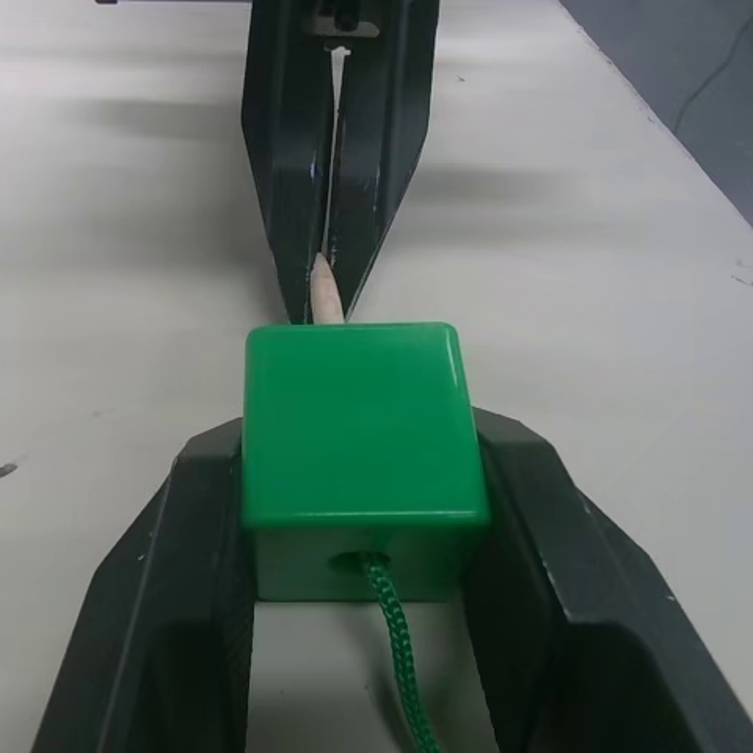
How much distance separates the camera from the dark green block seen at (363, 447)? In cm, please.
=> Roughly 7.3 centimeters.
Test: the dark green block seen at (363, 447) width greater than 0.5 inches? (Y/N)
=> Y
